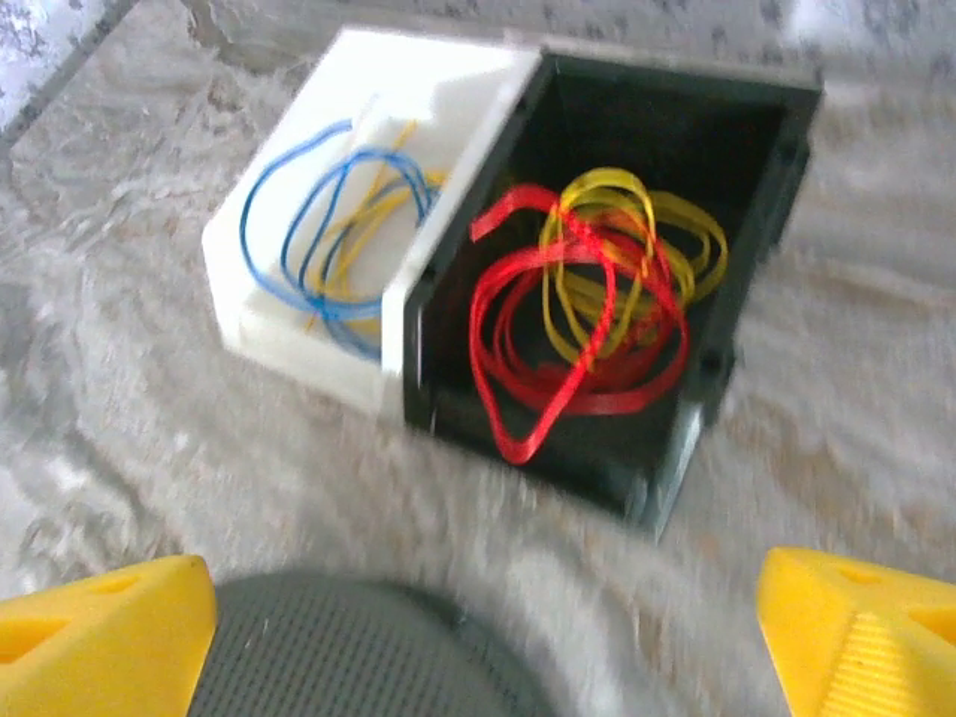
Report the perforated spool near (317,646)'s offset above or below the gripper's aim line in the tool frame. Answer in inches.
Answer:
4.2in down
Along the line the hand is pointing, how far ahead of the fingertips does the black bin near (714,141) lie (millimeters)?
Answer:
about 200mm
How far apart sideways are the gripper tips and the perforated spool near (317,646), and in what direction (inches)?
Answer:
2.3in to the left
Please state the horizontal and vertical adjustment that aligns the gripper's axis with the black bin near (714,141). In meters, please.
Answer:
0.102m to the right; 0.050m up
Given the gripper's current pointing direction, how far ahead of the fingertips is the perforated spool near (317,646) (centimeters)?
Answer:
about 7.2cm
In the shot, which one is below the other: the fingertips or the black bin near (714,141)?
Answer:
the fingertips
